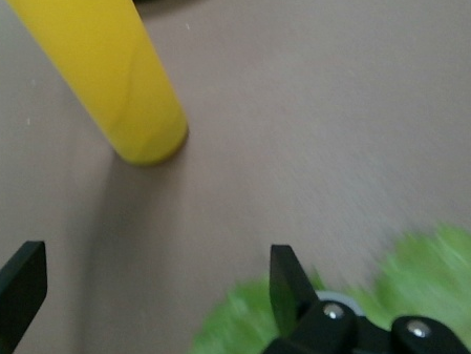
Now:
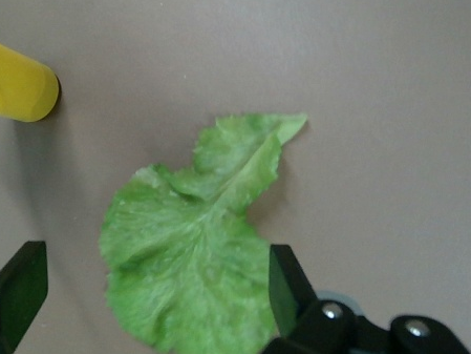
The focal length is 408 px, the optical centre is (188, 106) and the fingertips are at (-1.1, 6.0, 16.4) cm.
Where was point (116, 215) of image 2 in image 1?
[229, 328]
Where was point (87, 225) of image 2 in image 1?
[157, 333]
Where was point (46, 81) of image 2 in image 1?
[179, 114]
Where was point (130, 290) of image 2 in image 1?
out of view
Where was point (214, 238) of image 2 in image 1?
out of view
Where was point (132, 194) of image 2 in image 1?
[263, 303]
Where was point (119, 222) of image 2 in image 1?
[230, 337]
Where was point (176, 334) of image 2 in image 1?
out of view
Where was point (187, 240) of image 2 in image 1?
out of view
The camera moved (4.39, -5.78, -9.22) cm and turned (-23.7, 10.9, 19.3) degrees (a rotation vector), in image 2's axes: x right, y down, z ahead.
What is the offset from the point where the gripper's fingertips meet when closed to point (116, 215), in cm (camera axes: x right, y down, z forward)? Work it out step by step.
In image 1: (229, 328)
Lens distortion: small
With the camera's turn undone = (229, 328) rotated by (23.7, -10.9, -19.3) degrees = (187, 132)
Parallax in y = 132 - 215 = -83 px
Pixels from centre = 132 - 106 = 26 px
Depth = (focal length * move down - pixels from centre * move ahead) / parallax = (408 * (-5.78) - 26 * (-9.22)) / (-83) = (-2358.24 - (-239.72)) / (-83) = -2118.52 / (-83) = 25.5 cm
Right of the camera = (x - centre x) * depth / focal length = (116 - 188) * 25.5 / 408 = -4.5 cm
Down from the camera = (y - centre y) * depth / focal length = (215 - 106) * 25.5 / 408 = 6.8 cm
Offset = (right, down, depth) - fingertips = (-4.5, 6.8, 25.5) - (-1.1, 6.0, 16.4) = (-3.4, 0.8, 9.1) cm
Would the fingertips close on that exact spot? no
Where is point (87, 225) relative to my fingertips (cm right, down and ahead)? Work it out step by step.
In image 1: (157, 333)
Lens distortion: small
With the camera's turn undone = (157, 333) rotated by (23.7, -10.9, -19.3) degrees = (129, 159)
Parallax in y = 159 - 225 = -66 px
Pixels from centre = 159 - 106 = 53 px
Depth = (focal length * move down - pixels from centre * move ahead) / parallax = (408 * (-5.78) - 53 * (-9.22)) / (-66) = (-2358.24 - (-488.66)) / (-66) = -1869.58 / (-66) = 28.3 cm
Right of the camera = (x - centre x) * depth / focal length = (87 - 188) * 28.3 / 408 = -7.0 cm
Down from the camera = (y - centre y) * depth / focal length = (225 - 106) * 28.3 / 408 = 8.3 cm
Offset = (right, down, depth) - fingertips = (-7.0, 8.3, 28.3) - (-1.1, 6.0, 16.4) = (-5.9, 2.3, 11.9) cm
Would the fingertips close on that exact spot? no
